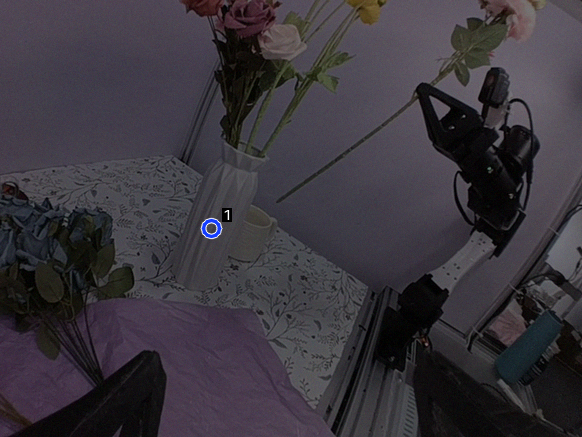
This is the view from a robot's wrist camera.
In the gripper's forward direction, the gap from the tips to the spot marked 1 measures thirty-two centimetres.
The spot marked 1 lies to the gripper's left.
